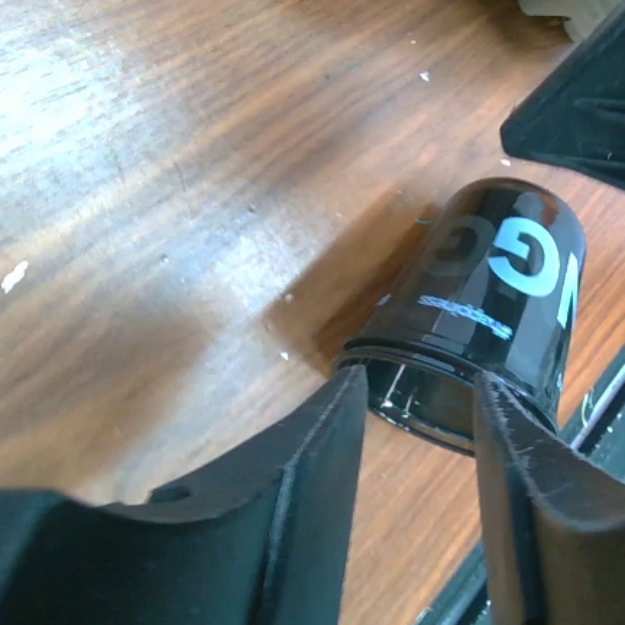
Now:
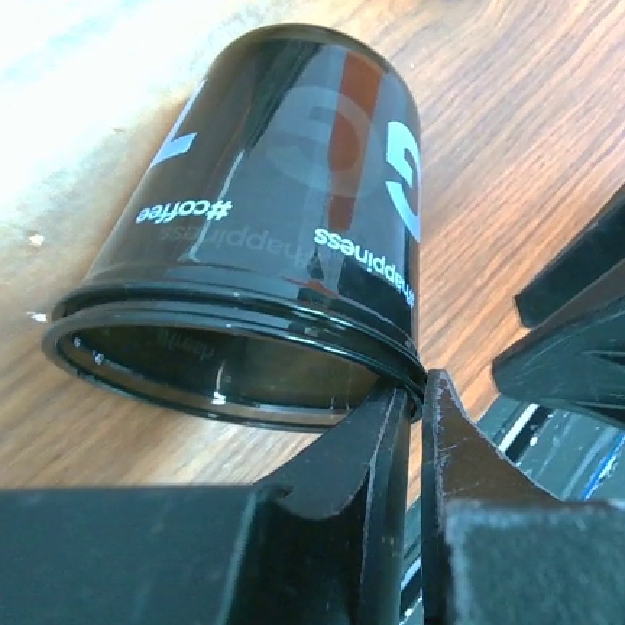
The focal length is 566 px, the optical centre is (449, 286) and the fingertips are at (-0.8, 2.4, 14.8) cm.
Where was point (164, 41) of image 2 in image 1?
[374, 150]
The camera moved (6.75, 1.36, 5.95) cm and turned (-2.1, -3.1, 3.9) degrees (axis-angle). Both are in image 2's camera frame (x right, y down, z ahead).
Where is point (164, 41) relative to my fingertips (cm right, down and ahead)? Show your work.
Same point in image 1: (374, 150)
Lens distortion: small
Corrected for the turn = (374, 150) rotated by (2.1, 3.1, -3.9) degrees = (395, 133)
Shift in x = 395 - 164 = 231 px
Pixels from centre = 395 - 449 = -54 px
Depth = (focal length * move right - pixels from centre * move ahead) / shift = (566 * 6.75 - (-54) * 5.95) / 231 = (3820.5 - (-321.3)) / 231 = 4141.8 / 231 = 17.9 cm
Right of the camera ≈ -9.1 cm
Down from the camera ≈ -7.9 cm
Offset = (right, down, depth) - fingertips = (-9.1, -7.9, 17.9) - (-0.8, 2.4, 14.8) = (-8.3, -10.3, 3.1) cm
Between the fingers? no
